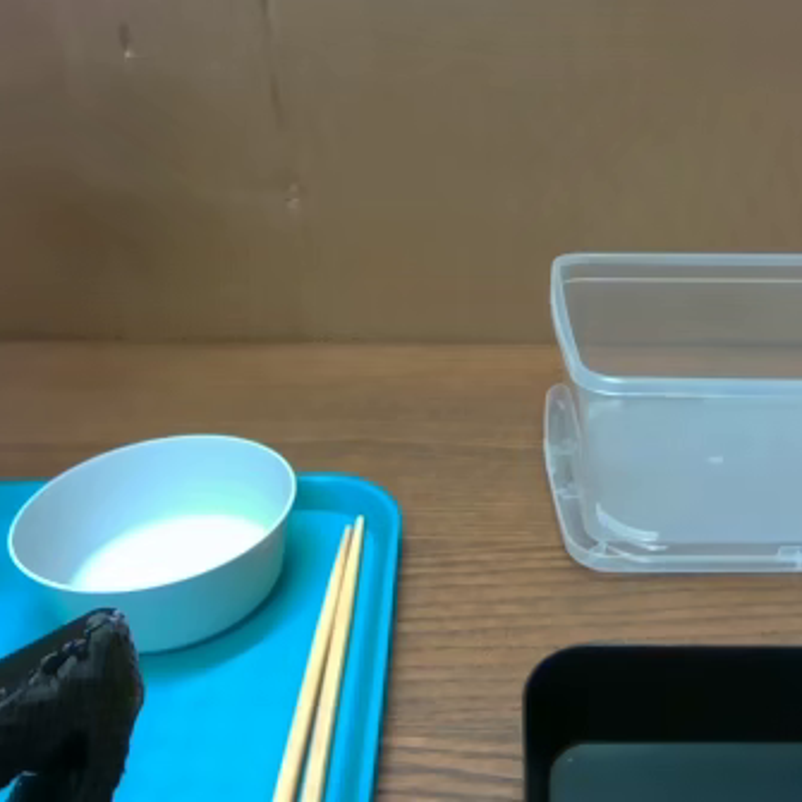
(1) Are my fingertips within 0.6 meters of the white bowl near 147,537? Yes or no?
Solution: yes
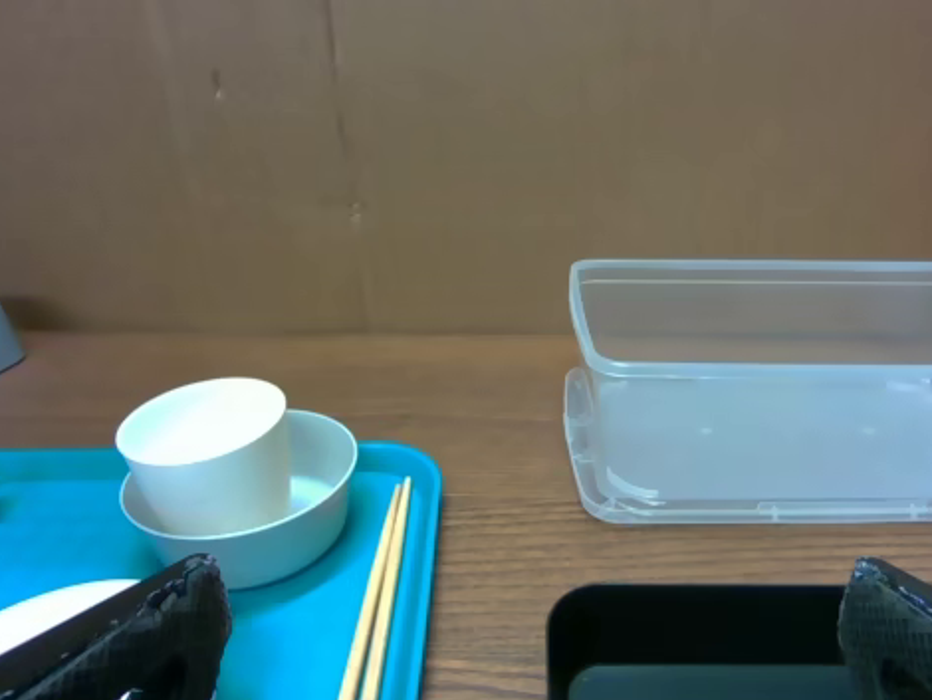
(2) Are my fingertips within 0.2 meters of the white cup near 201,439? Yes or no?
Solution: no
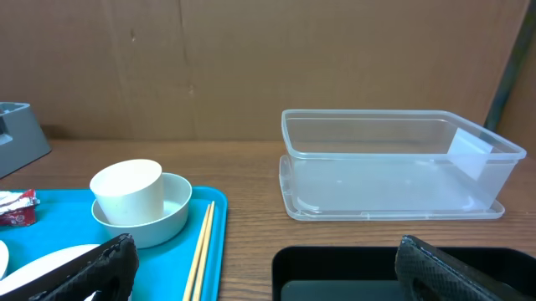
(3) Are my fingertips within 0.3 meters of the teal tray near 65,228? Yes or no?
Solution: no
